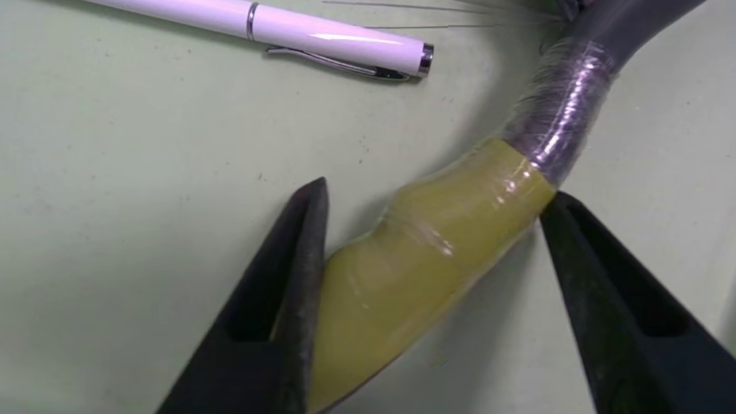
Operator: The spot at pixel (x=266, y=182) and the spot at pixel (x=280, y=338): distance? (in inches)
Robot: 2.2
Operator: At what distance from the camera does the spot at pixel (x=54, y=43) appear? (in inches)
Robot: 5.1
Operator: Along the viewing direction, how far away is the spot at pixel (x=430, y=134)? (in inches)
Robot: 5.1
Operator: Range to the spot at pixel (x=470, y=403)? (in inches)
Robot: 5.3
